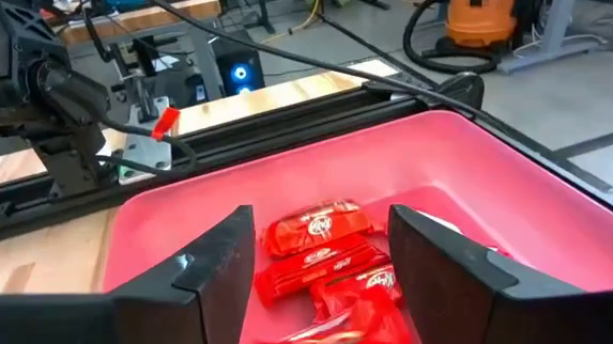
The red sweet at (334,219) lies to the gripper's right.
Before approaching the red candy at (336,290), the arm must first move 0.01 meters right and 0.09 meters down.
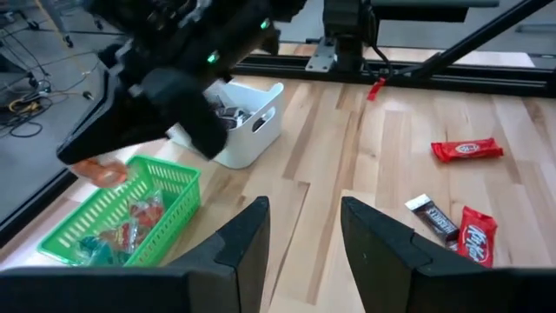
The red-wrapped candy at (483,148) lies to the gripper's right.
